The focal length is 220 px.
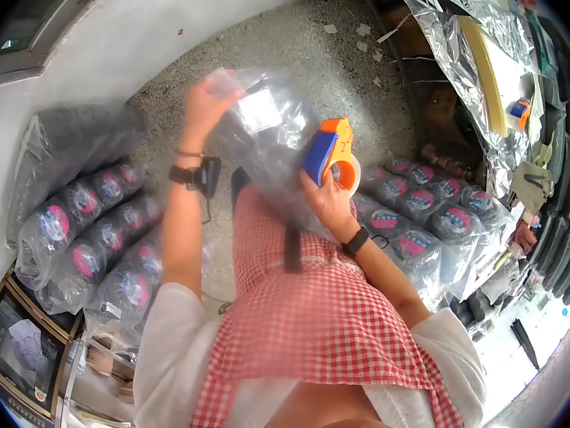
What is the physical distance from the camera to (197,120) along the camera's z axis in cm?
28.3

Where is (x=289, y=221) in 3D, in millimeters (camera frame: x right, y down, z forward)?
(10, 16, 486)

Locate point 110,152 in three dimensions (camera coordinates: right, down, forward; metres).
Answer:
(-0.762, -0.276, 0.707)

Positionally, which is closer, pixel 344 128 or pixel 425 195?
pixel 344 128

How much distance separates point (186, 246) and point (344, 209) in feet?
0.937

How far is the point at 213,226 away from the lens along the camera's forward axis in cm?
133.8

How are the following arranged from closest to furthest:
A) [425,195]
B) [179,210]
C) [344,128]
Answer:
[179,210] < [344,128] < [425,195]

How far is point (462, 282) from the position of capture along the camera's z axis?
0.772 metres

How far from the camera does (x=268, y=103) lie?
35.5 cm

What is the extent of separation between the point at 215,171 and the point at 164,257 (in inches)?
6.59

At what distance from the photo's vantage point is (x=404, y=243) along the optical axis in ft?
2.552

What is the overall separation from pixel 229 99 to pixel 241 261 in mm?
306

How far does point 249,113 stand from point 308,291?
0.296m

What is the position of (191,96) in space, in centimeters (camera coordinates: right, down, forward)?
(-13.5, -17.3, 26.8)

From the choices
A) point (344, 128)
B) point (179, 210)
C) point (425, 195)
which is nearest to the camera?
point (179, 210)

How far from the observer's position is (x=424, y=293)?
72.1 centimetres

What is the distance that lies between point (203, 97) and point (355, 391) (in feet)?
1.252

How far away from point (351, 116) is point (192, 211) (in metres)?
1.094

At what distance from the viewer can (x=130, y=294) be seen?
1.954 feet

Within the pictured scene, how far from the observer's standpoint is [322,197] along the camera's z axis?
1.288ft

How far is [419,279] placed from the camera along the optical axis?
709mm
